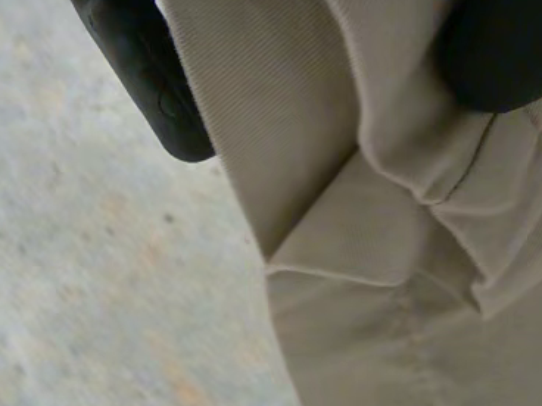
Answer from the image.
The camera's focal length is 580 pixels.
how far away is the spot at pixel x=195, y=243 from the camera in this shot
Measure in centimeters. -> The camera is 65.6 centimeters from the spot at pixel x=195, y=243.
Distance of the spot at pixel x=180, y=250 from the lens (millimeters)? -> 658 millimeters.
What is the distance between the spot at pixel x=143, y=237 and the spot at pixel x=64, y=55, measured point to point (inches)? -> About 9.1 inches apart.
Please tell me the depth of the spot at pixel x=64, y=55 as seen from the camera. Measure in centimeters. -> The camera is 68.3 centimeters from the spot at pixel x=64, y=55.
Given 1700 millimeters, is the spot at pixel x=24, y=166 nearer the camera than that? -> Yes
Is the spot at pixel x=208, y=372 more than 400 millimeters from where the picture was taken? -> Yes
